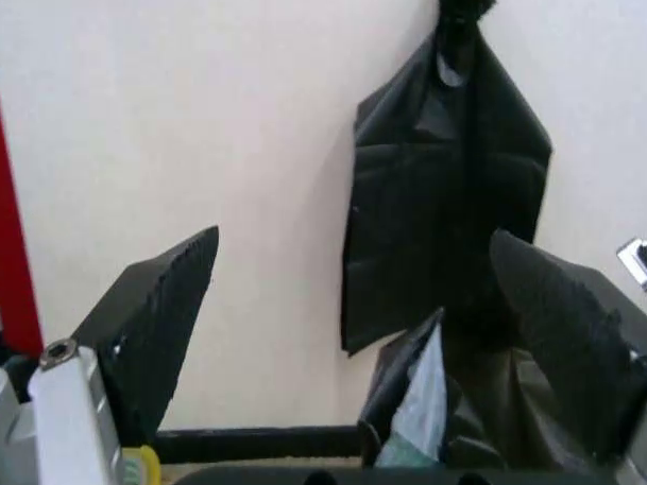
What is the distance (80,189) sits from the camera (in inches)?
19.31

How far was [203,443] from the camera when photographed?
0.614 m

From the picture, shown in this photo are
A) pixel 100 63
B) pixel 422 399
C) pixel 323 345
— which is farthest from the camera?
pixel 323 345

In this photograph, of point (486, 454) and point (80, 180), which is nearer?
point (486, 454)

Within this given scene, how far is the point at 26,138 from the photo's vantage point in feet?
1.535

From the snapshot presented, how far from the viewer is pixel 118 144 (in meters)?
0.479

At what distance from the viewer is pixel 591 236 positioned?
1.902ft

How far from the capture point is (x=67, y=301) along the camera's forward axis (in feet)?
1.743

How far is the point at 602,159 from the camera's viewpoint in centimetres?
54.5

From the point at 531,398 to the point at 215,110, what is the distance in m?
0.466

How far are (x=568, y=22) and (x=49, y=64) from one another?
0.719 meters

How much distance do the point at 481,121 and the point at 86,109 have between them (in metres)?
0.546

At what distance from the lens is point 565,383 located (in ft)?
0.289

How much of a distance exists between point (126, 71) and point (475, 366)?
1.709ft

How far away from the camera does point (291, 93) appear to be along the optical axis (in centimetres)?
48.2

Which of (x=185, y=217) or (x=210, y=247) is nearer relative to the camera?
(x=210, y=247)

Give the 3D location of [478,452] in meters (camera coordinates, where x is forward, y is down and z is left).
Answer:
(0.345, 0.161, -0.158)

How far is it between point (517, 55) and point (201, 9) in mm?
447

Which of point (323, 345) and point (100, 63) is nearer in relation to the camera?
point (100, 63)

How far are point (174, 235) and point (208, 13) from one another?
240 millimetres

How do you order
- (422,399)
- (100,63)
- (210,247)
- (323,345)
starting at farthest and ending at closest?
(323,345), (100,63), (422,399), (210,247)

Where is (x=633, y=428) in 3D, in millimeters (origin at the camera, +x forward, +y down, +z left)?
(72, 30, -66)

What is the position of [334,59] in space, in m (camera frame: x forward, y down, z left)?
(0.475, -0.190, -0.016)
